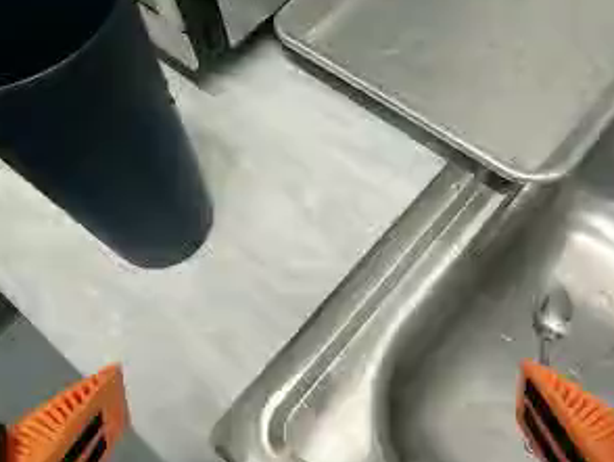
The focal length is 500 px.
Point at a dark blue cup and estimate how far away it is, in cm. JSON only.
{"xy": [82, 105], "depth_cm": 18.8}
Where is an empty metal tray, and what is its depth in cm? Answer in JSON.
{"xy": [506, 1], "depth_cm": 39.0}
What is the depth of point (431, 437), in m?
0.463
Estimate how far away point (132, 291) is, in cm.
32.6
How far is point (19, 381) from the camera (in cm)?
118.9
